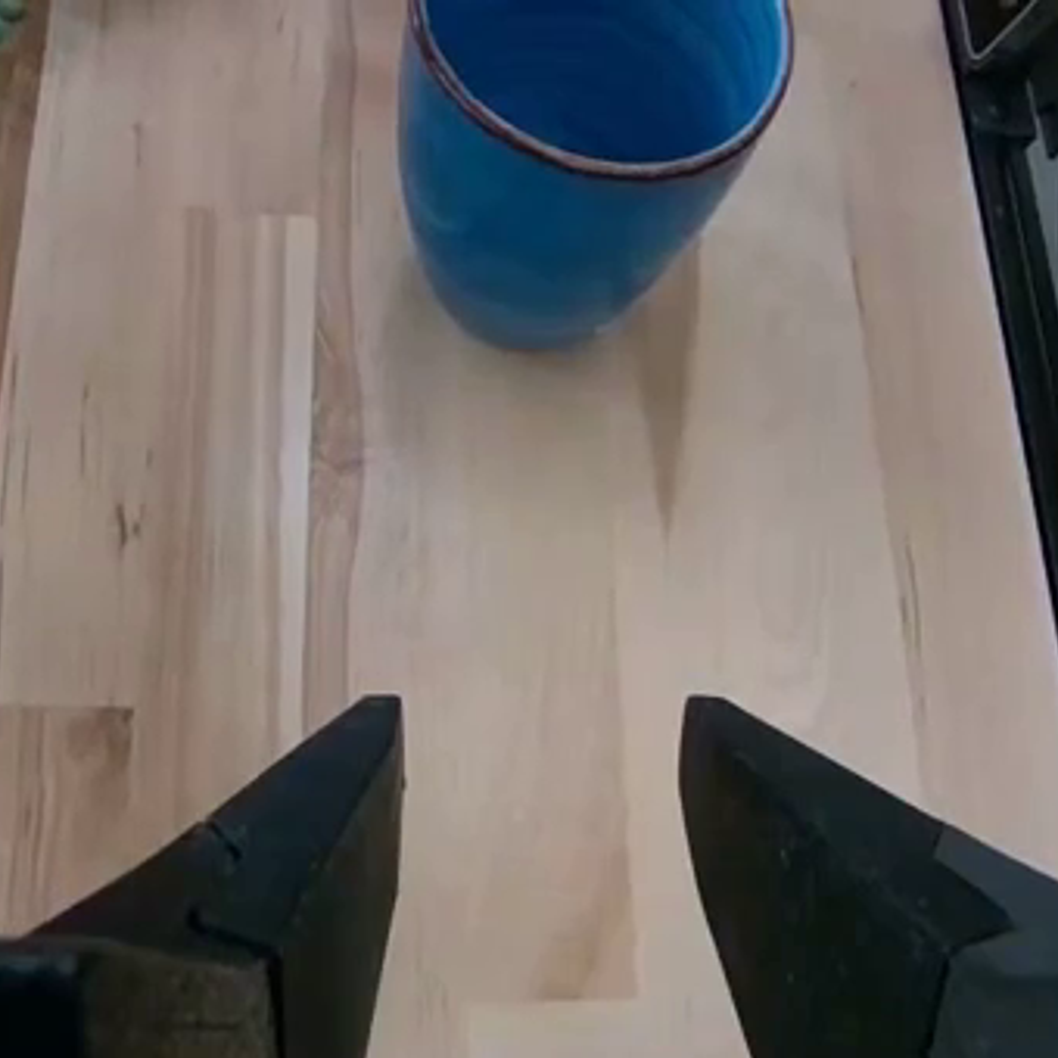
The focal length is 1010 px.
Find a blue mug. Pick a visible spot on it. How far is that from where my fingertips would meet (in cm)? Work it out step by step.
Where the fingertips would meet: pixel (558, 745), depth: about 11.0 cm
Blue mug: pixel (586, 104), depth: about 27.8 cm
Forward = object depth - fingertip depth = 27.8 - 11.0 = 16.8 cm
Right of the fingertips: about 2.4 cm
Down from the fingertips: about -14.8 cm
Distance = sqrt(forward^2 + right^2 + down^2) = sqrt(16.8^2 + 2.4^2 + (-14.8)^2) = 22.5 cm
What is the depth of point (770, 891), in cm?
8.2
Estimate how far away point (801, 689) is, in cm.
29.1
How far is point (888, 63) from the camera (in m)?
0.364
